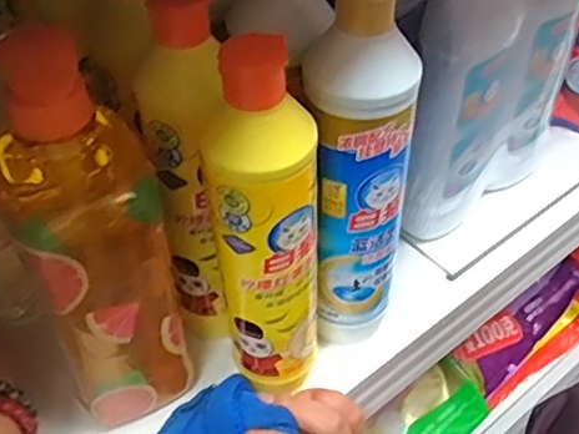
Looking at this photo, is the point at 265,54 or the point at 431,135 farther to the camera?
the point at 431,135

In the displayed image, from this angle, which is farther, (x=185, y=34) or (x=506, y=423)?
(x=506, y=423)

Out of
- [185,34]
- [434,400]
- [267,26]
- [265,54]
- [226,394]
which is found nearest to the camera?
[265,54]

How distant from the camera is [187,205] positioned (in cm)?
38.4

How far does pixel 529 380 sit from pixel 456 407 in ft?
0.547

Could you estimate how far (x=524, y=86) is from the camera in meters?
0.497

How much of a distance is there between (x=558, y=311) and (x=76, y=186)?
0.730 metres

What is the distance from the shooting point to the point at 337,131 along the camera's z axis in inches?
13.82

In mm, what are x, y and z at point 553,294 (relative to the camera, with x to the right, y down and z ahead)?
(339, 100, 903)

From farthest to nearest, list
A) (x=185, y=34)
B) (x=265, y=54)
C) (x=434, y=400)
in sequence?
(x=434, y=400), (x=185, y=34), (x=265, y=54)

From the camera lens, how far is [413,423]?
2.577 ft

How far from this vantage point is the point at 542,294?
0.900 metres

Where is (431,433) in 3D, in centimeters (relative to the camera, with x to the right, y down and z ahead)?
(15.6, 23.8, 77.8)

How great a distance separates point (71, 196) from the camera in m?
0.347

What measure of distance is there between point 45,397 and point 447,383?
0.495 meters

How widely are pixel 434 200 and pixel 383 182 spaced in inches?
5.72

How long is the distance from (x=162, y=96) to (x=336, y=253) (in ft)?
0.445

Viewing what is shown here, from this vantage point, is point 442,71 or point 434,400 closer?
point 442,71

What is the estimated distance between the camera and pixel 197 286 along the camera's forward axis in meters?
0.433

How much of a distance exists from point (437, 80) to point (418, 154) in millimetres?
63

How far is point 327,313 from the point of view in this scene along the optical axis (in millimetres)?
447

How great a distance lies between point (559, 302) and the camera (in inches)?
35.76

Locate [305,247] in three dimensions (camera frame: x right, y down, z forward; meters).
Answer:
(0.008, 0.015, 0.352)
